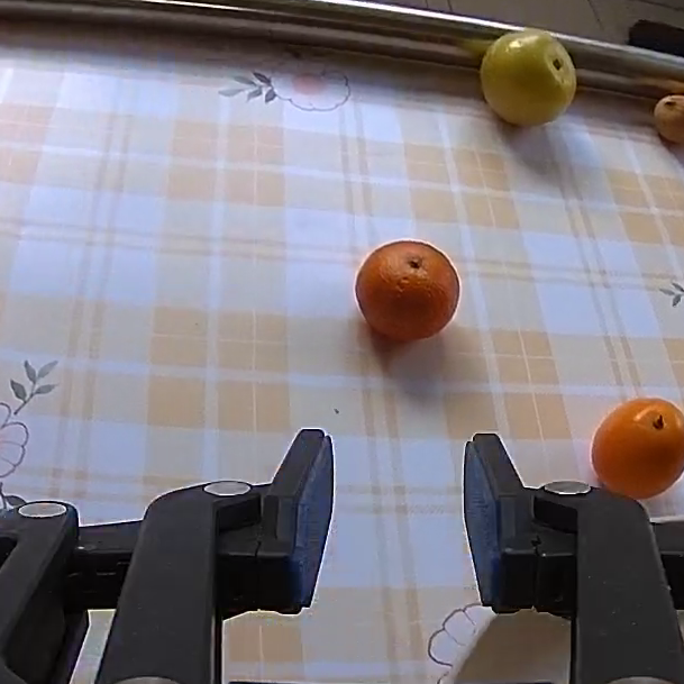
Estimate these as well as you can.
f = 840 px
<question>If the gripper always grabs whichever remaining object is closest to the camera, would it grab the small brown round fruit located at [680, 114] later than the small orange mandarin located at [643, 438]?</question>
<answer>yes</answer>
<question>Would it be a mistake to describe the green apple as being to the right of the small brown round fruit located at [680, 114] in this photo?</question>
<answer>yes</answer>
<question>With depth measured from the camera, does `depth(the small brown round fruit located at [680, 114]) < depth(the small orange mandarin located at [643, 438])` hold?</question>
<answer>no</answer>
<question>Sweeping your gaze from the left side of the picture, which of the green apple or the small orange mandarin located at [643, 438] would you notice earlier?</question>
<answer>the green apple</answer>
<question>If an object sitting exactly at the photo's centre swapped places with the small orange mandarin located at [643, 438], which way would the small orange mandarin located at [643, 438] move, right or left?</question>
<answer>left</answer>
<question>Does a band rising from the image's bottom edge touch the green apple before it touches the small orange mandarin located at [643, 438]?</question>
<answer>no</answer>
